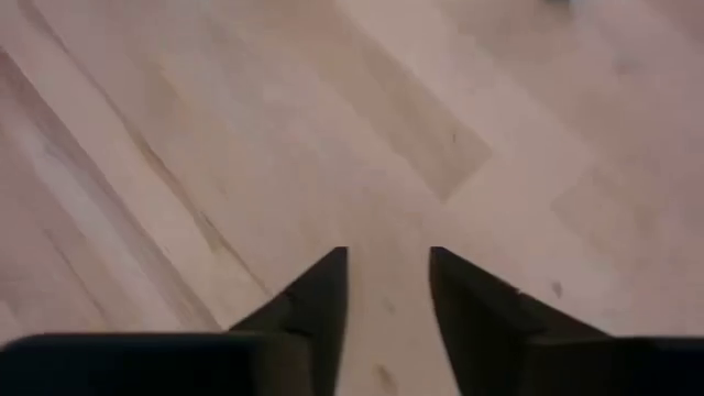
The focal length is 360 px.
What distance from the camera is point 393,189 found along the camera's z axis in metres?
0.26

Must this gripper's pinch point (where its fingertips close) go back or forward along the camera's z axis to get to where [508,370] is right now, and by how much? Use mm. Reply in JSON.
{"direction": "back", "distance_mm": 46}

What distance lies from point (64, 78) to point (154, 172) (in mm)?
126

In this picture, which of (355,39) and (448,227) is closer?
(448,227)

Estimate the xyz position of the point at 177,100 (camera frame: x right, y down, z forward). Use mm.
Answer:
(-143, -82, 289)

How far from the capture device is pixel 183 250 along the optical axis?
27.9 cm

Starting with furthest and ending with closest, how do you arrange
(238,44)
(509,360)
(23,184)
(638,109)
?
(23,184) > (238,44) > (638,109) > (509,360)

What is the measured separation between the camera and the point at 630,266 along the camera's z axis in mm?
227

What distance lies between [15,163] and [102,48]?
127 mm

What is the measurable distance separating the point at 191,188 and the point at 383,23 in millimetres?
194

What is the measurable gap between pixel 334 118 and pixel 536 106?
0.462 ft

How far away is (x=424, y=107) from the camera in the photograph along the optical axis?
0.26 meters

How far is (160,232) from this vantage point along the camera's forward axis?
0.28 m

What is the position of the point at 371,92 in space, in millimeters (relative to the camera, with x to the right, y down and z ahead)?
(13, -79, 263)

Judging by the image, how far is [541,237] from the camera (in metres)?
0.24

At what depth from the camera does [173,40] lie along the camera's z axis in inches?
11.58

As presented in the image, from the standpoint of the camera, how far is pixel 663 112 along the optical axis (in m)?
0.23

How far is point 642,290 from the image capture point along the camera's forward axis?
0.23 metres

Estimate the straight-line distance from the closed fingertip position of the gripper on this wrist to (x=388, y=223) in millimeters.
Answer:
146

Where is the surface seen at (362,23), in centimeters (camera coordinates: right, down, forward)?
(0.7, -13.3, 26.8)

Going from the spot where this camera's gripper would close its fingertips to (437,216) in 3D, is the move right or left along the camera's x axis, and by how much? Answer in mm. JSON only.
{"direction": "right", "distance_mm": 48}

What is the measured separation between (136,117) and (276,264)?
172 millimetres

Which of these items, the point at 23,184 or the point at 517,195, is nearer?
the point at 517,195

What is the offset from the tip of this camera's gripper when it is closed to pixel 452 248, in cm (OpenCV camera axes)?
(5.7, 1.4, 13.7)

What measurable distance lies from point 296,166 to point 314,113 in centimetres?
4.2

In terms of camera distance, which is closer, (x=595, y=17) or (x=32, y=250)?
(x=595, y=17)

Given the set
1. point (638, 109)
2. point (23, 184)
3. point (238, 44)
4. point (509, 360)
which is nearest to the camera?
point (509, 360)
